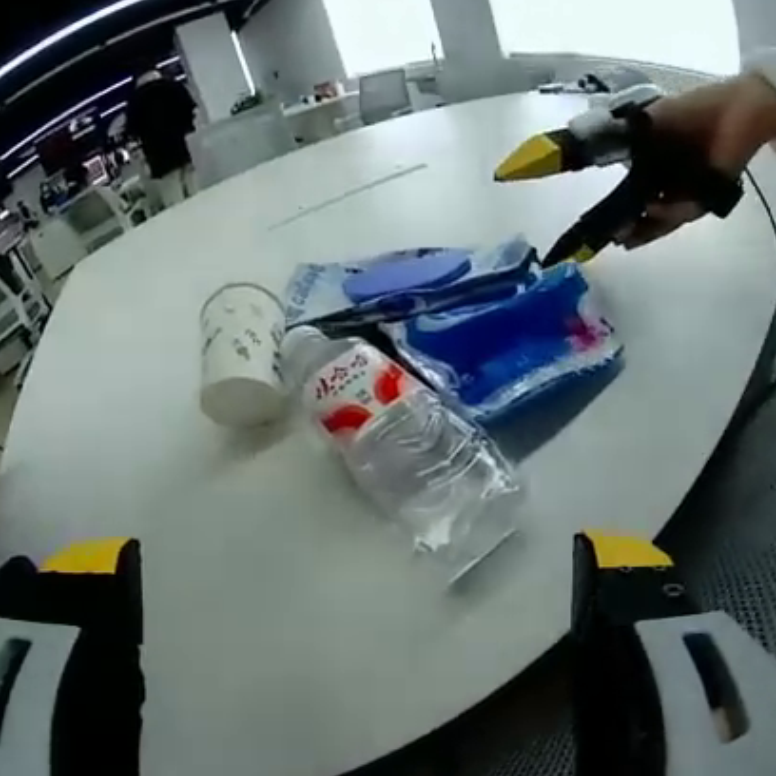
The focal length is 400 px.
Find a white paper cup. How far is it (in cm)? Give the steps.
Pixel: (240, 316)
Edge pixels: (202, 355), (278, 355)
Span in pixels = 278 - 202 = 76 px
Actual span ≈ 4.8 cm
Distance = focal length × actual span / span in pixels = 400 × 4.8 / 76 = 25.3 cm
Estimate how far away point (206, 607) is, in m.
0.175
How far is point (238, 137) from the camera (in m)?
1.505
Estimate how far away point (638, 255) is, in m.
0.299
